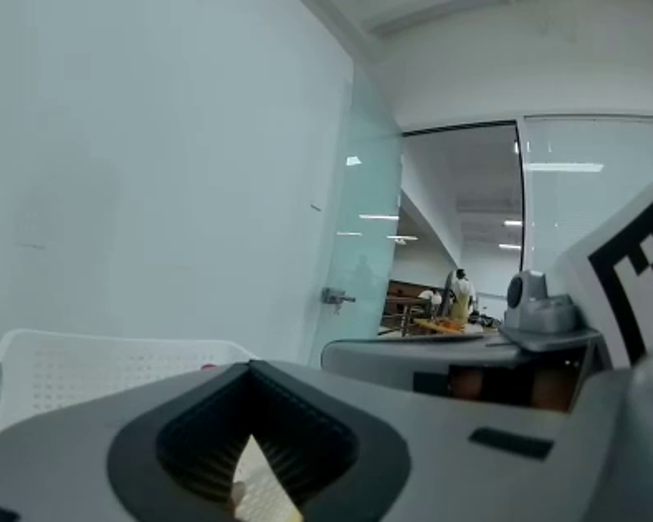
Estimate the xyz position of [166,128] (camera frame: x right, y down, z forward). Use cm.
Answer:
(-44.2, -38.9, 55.5)

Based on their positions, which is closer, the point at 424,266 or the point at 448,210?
the point at 448,210

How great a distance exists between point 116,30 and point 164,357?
2.808 ft

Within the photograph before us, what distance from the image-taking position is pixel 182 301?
69.0cm

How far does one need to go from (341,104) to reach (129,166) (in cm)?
120.5

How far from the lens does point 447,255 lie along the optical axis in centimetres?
506.8

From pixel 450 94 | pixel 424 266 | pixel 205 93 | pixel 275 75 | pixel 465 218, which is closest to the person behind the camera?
pixel 205 93

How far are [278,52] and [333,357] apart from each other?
3.993 feet

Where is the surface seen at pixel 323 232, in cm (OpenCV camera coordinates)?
(-1.4, -14.6, 127.8)

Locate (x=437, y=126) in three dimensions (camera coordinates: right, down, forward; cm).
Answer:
(89.7, -99.5, 179.4)

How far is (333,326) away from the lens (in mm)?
1300

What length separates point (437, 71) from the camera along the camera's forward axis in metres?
1.784

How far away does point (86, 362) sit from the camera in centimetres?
22.3

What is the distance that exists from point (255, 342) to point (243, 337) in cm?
7.4

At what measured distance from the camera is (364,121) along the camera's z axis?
4.456 ft

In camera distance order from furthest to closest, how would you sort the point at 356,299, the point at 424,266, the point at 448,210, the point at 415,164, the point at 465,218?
the point at 424,266 → the point at 465,218 → the point at 448,210 → the point at 415,164 → the point at 356,299

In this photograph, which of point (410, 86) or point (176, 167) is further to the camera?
point (410, 86)

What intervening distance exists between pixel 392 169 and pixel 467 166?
6.425 ft

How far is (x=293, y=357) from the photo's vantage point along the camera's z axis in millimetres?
1227

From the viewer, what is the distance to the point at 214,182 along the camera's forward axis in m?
0.724

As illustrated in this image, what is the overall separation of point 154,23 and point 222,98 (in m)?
0.334

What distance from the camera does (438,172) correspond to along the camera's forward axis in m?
3.299

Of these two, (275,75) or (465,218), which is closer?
(275,75)
